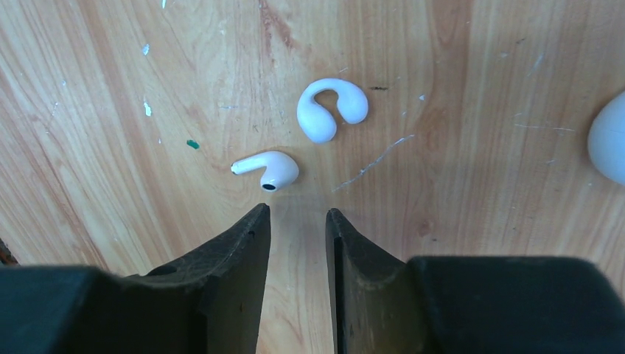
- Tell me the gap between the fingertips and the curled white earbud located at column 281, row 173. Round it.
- 0.02 meters.
